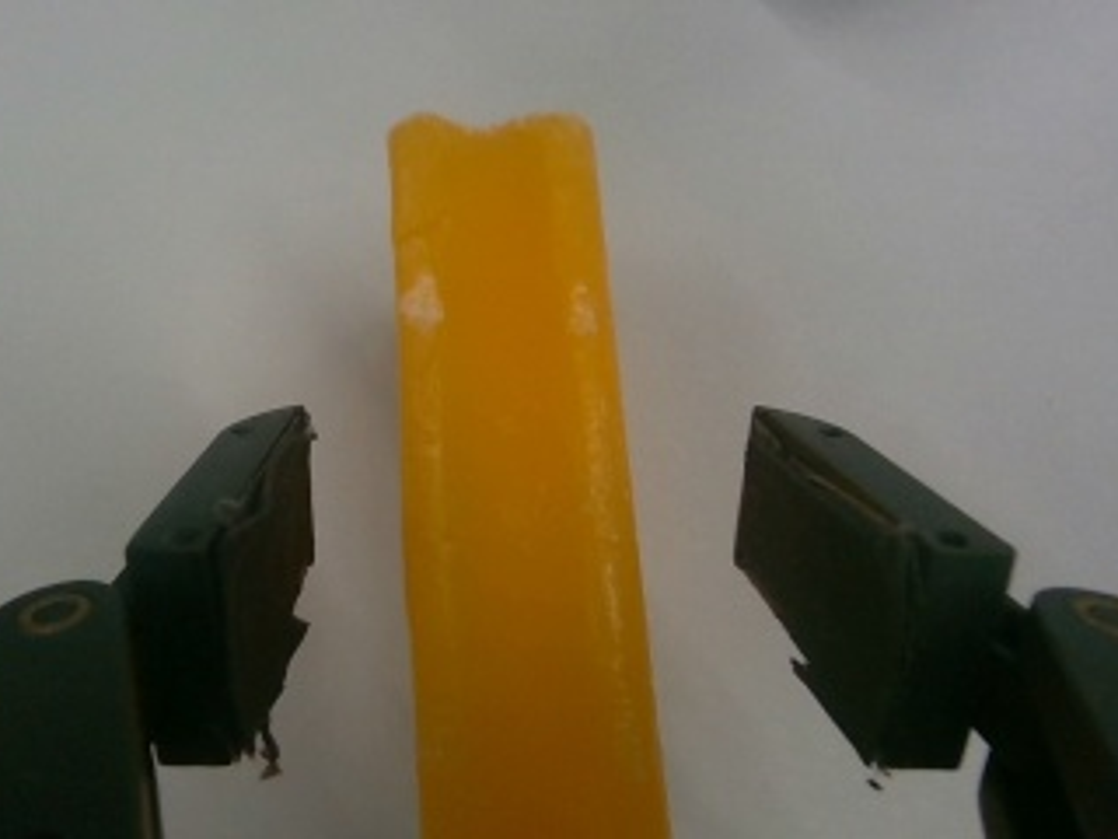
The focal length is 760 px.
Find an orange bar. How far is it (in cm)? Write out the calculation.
Position in the image: (539, 742)
Endpoints: (403, 487), (626, 470)
Size in the image = √((626 - 403)² + (487 - 470)²) = 224 px
Real size ≈ 2.8 cm
Distance = focal length · real size / size in the image = 760 · 2.8 / 224 = 9.5 cm
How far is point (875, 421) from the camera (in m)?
0.163
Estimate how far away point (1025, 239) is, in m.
0.172
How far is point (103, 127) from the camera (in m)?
0.179
